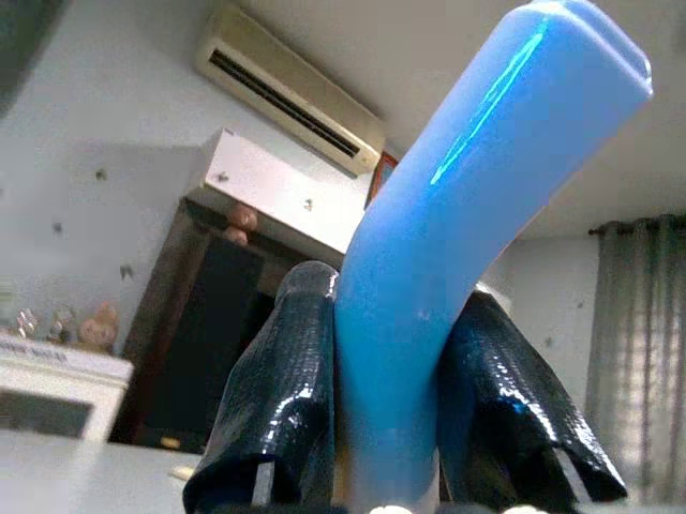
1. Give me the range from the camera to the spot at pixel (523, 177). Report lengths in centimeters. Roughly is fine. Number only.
7
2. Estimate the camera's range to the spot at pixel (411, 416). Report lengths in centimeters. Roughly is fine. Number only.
7
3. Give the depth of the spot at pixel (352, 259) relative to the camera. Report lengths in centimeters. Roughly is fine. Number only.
7
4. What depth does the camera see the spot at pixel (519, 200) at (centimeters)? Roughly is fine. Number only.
7
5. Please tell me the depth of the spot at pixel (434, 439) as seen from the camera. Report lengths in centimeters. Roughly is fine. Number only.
7
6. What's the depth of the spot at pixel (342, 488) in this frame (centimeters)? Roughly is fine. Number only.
8
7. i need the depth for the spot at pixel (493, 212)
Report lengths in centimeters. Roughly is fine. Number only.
7
